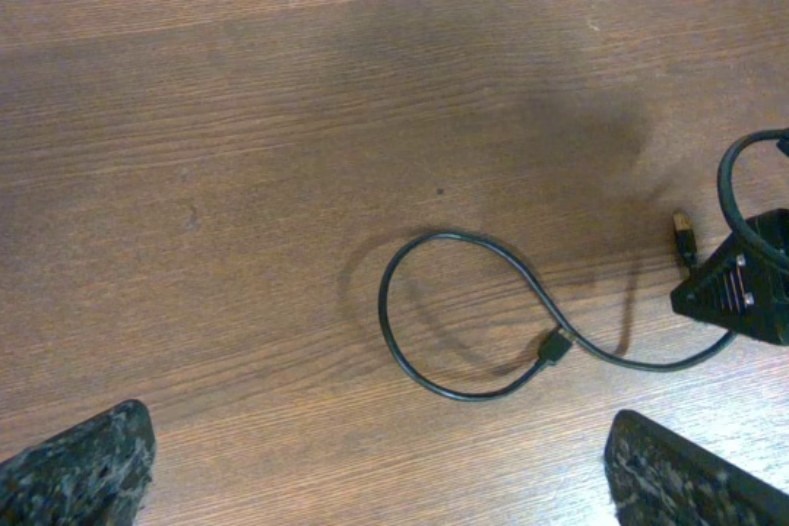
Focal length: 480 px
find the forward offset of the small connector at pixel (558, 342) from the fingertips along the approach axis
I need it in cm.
approx. 20 centimetres

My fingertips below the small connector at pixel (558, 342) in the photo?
yes

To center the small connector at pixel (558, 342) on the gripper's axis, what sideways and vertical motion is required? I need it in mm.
119 millimetres to the right, 124 millimetres down

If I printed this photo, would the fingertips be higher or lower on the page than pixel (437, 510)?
higher

